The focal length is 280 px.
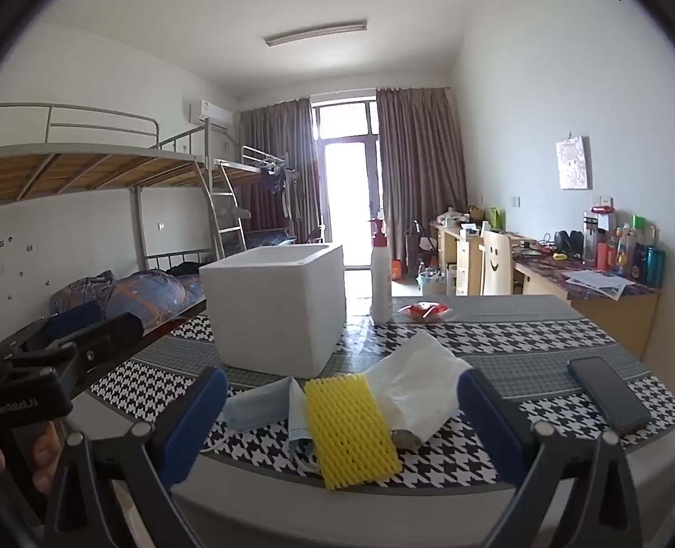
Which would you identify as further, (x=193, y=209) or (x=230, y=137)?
(x=230, y=137)

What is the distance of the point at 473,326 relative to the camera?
0.472 metres

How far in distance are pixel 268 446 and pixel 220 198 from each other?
224.3cm

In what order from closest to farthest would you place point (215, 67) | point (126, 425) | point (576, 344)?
point (126, 425) → point (576, 344) → point (215, 67)

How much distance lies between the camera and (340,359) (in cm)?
41.3

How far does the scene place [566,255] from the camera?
0.998m

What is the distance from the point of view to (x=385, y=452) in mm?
204

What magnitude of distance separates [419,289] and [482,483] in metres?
2.970

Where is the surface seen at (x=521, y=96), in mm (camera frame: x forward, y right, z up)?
(1453, 1390, 1385)

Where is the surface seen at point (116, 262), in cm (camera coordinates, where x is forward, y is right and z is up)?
(197.5, -204.1, 14.3)

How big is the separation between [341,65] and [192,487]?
434.4 centimetres

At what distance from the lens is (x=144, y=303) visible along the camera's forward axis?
3.924 feet

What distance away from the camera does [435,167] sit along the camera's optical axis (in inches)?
140.14

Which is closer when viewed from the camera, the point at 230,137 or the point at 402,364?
the point at 402,364

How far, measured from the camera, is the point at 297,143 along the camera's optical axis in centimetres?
381.2

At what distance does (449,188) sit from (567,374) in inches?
149.10

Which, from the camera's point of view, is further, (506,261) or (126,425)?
(506,261)

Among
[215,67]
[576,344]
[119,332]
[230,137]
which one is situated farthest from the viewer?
[230,137]

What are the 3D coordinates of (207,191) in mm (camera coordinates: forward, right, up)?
(1829, -950, 613)

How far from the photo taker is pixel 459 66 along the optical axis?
2657 mm

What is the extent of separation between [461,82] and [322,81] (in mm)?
2037

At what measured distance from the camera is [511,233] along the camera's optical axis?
78.75 inches

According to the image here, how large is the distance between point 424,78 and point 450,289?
3151mm
